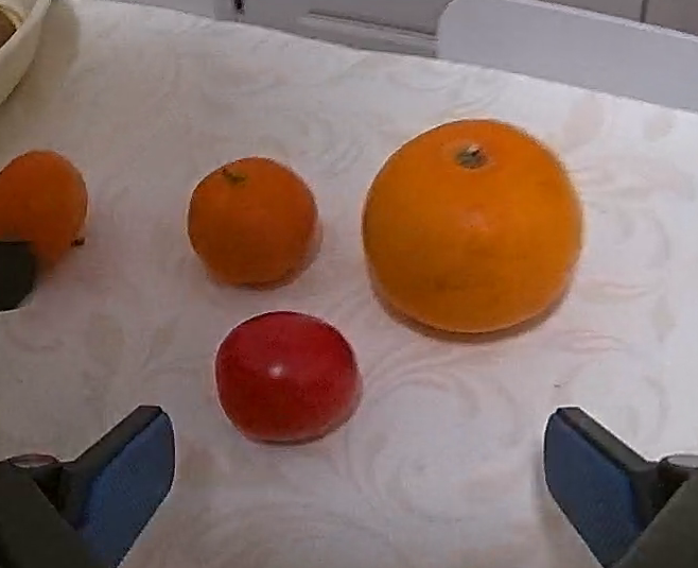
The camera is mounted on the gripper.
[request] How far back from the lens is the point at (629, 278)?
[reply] around 21.9 cm
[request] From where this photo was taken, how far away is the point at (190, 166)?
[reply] around 26.7 cm
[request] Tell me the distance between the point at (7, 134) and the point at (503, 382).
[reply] around 21.6 cm
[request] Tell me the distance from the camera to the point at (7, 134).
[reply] around 29.2 cm
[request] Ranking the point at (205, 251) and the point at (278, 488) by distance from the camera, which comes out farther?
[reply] the point at (205, 251)
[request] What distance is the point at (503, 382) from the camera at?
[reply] around 20.0 cm
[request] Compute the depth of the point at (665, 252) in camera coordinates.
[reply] around 22.4 cm
